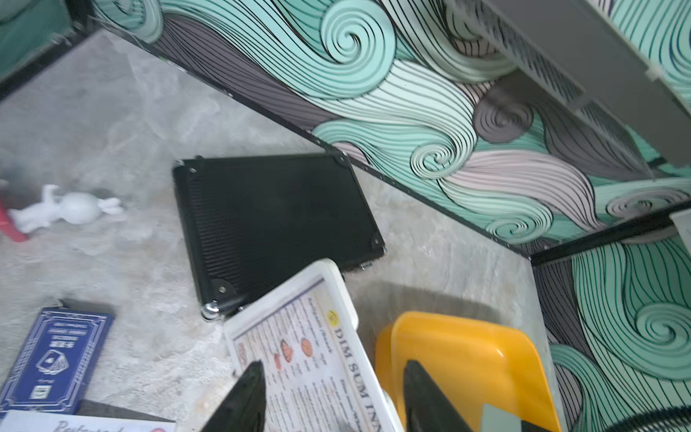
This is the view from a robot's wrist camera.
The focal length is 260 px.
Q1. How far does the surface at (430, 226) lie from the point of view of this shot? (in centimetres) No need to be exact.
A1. 64 centimetres

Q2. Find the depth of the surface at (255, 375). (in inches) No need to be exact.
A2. 3 inches

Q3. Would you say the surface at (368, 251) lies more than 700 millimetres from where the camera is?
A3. no

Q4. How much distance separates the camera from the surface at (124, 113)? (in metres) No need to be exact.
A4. 0.39 metres

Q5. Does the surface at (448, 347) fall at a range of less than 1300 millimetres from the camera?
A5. yes

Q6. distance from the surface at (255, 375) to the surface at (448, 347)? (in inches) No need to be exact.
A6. 20 inches

